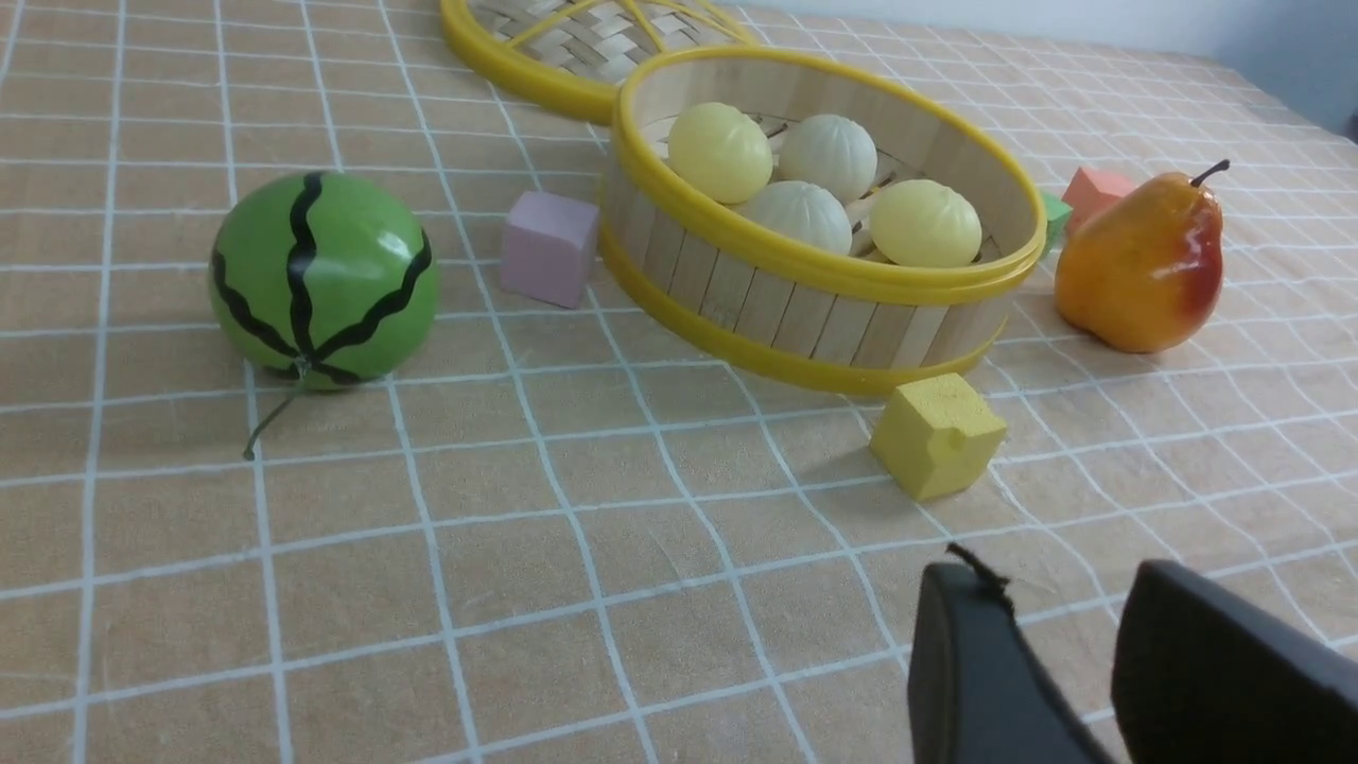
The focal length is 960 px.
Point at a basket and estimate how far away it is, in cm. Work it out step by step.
Location: (841, 325)
Opposite edges: (610, 153), (1013, 292)
Size in the image = sqrt((1013 - 610)^2 + (292 - 153)^2) = 426 px
Physical size ≈ 19.4 cm
Depth = focal length * physical size / size in the image = 960 * 19.4 / 426 = 43.7 cm
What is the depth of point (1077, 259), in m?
0.503
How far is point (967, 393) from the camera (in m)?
0.398
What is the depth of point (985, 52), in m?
0.876
